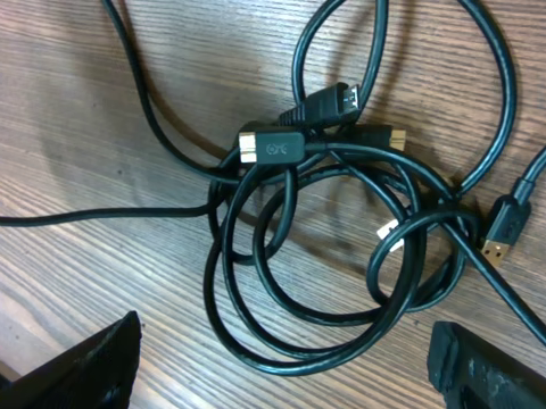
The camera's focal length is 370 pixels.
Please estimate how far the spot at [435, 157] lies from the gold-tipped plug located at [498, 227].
about 4.1cm

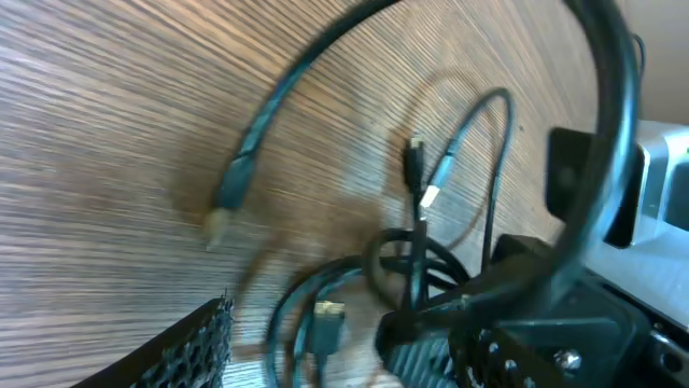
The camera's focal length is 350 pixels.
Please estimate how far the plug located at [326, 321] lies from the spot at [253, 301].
about 3.7cm

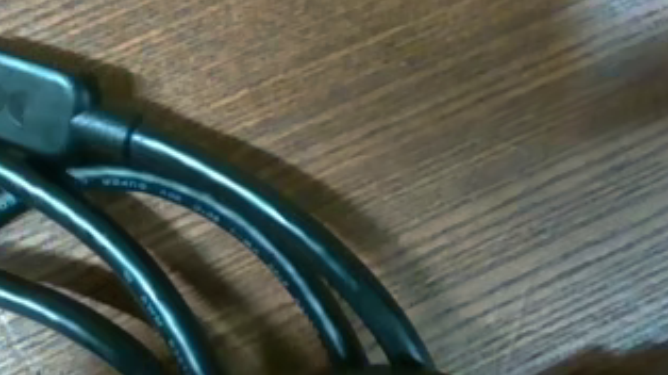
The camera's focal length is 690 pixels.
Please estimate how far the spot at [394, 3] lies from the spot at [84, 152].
about 5.9cm

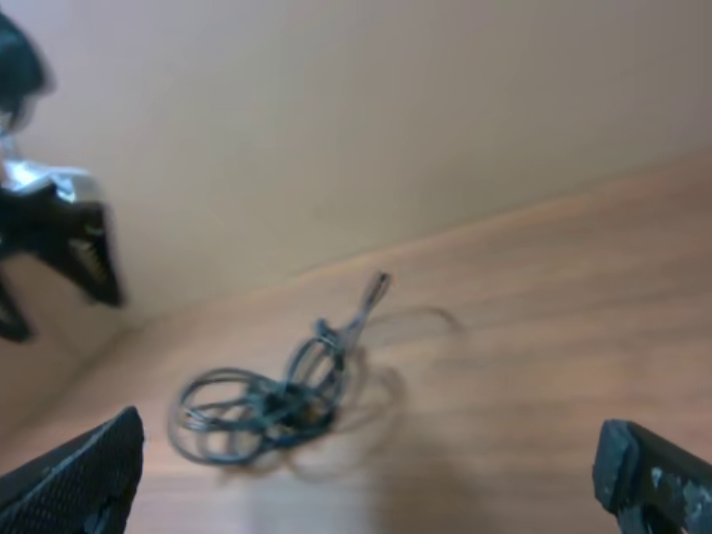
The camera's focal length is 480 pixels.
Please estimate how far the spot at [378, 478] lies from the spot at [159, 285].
about 75.1cm

